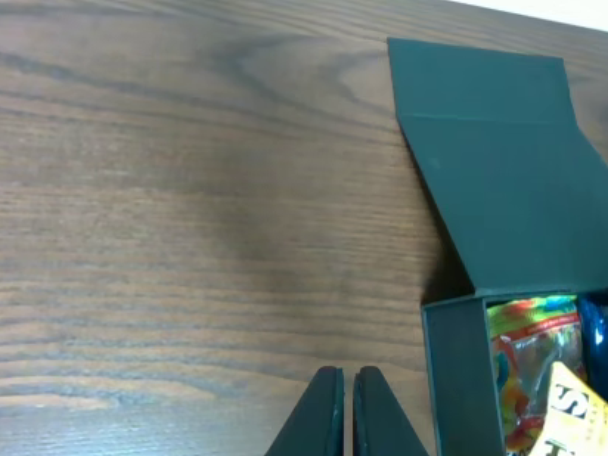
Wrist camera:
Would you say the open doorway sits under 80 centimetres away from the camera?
This image doesn't seem to have an open doorway in it.
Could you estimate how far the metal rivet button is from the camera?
This photo doesn't show any metal rivet button.
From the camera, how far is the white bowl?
This photo doesn't show any white bowl.
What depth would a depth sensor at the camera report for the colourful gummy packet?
The colourful gummy packet sits about 35.6 centimetres away.
